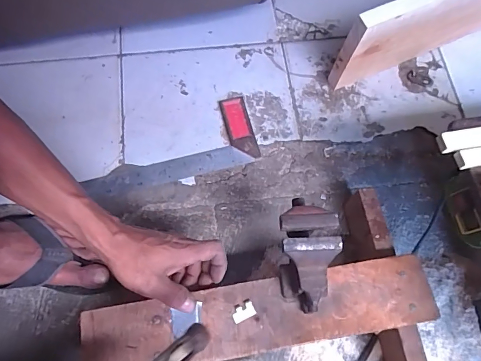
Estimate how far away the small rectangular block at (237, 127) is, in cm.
61.8
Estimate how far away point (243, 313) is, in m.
0.424
